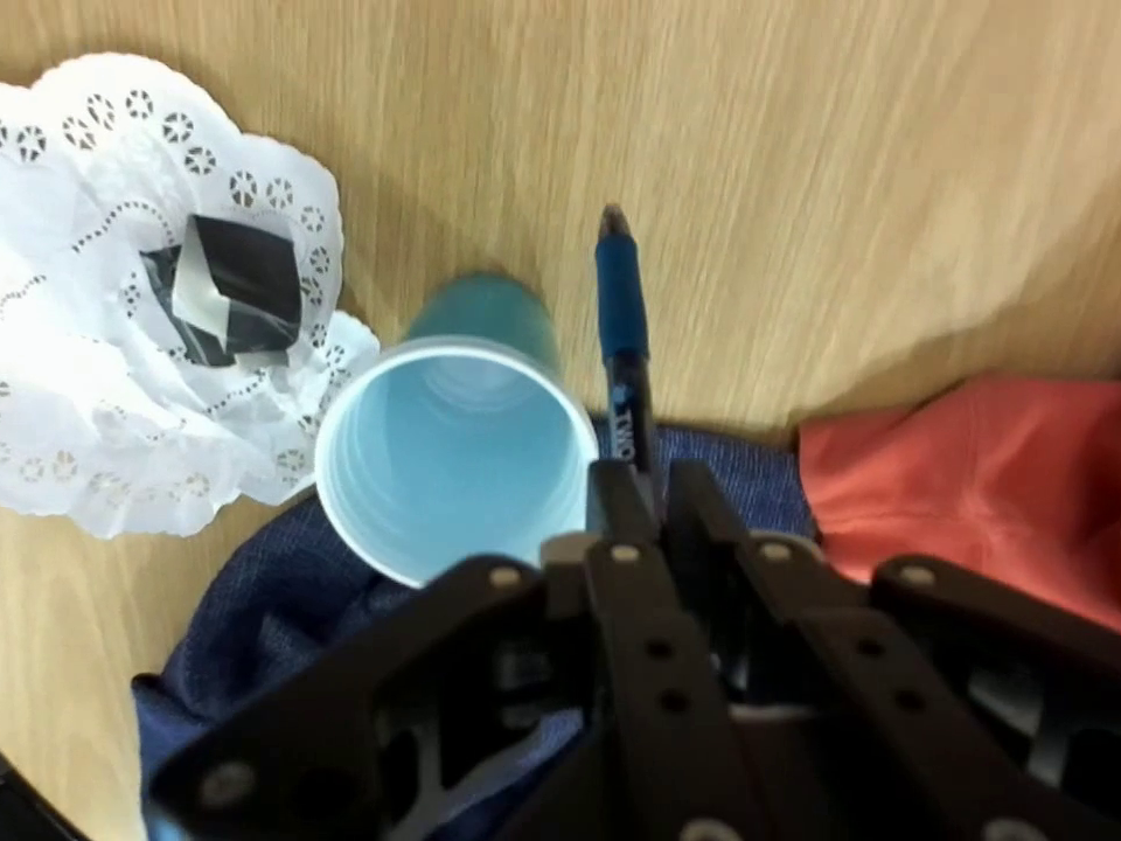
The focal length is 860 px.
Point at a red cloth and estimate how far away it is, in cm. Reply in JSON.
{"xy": [997, 479], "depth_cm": 37.9}
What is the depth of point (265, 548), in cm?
40.3
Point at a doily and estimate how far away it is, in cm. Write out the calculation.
Pixel: (28, 373)
Edge pixels: (56, 67), (184, 537)
Size in pixels = √((184 - 56)² + (537 - 67)²) = 487 px
Real size ≈ 20.5 cm
Depth = focal length × real size / size in pixels = 860 × 20.5 / 487 = 36.2 cm
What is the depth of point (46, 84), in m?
0.342
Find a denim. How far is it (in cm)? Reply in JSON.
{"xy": [273, 630], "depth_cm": 41.1}
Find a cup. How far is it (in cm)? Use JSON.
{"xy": [495, 314], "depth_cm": 32.0}
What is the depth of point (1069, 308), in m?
0.378
